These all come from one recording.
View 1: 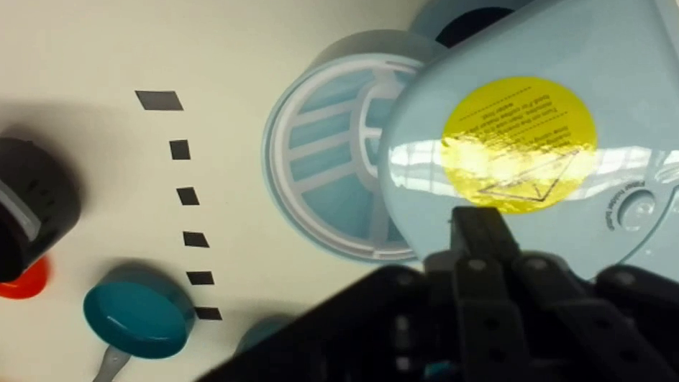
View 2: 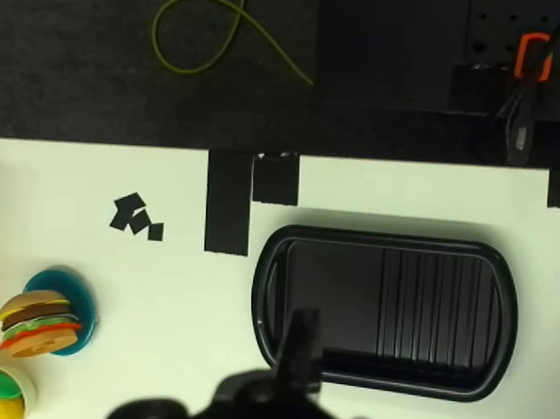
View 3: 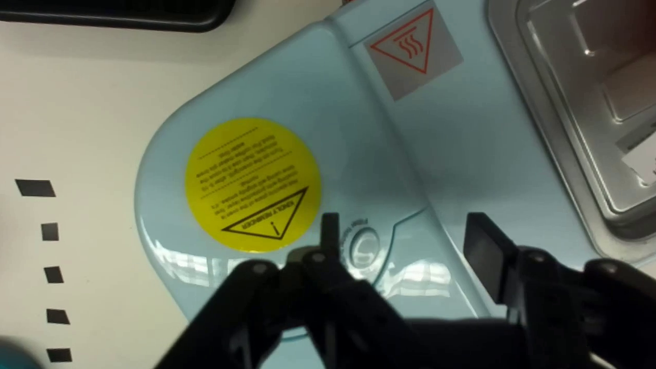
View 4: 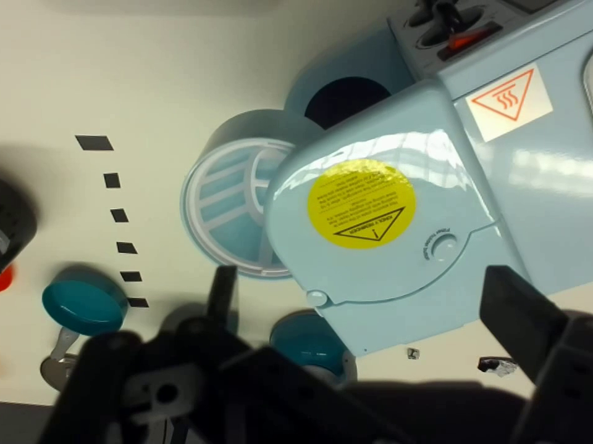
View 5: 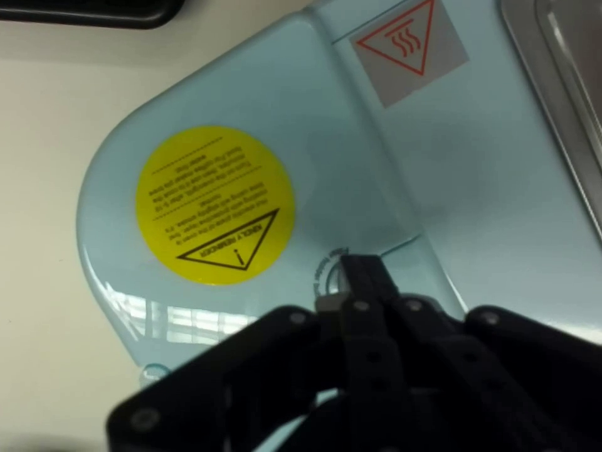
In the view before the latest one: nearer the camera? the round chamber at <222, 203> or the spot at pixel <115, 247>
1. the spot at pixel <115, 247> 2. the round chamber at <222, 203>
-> 2
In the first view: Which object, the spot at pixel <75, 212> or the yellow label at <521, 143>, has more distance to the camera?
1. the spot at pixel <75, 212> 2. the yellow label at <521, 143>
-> 1
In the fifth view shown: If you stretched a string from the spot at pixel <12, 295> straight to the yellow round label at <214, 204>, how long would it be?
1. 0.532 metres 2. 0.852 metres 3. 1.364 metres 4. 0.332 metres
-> 4
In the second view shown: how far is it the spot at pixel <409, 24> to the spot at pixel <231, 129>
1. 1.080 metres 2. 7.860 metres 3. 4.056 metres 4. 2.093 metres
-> 1
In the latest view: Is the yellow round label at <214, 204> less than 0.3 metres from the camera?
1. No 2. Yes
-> 2
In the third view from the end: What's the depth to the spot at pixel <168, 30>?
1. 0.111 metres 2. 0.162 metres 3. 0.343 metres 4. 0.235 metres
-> 3
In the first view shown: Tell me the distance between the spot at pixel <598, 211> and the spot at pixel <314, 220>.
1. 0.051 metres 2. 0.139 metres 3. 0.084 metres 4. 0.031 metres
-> 2
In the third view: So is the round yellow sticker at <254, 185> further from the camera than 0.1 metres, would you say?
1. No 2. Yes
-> 2
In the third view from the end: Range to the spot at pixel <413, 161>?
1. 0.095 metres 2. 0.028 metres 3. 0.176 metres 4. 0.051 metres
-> 3
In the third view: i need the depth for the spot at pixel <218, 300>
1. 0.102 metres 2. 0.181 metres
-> 1
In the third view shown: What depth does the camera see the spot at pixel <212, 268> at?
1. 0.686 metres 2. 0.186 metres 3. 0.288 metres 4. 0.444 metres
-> 2
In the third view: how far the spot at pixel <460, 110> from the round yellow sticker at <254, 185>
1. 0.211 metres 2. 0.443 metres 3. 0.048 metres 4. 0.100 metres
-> 4
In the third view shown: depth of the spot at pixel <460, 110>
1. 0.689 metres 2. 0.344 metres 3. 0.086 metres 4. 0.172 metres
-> 4
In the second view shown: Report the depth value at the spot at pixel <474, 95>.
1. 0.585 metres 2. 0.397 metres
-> 1
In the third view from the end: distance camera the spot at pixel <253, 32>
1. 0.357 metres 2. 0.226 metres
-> 1
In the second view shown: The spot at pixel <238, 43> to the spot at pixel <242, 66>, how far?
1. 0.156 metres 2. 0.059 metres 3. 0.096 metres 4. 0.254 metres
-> 2
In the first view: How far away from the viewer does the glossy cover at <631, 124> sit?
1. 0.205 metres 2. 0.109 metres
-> 1
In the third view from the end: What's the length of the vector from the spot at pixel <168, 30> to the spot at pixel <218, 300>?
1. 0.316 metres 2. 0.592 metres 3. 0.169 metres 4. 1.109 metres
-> 1
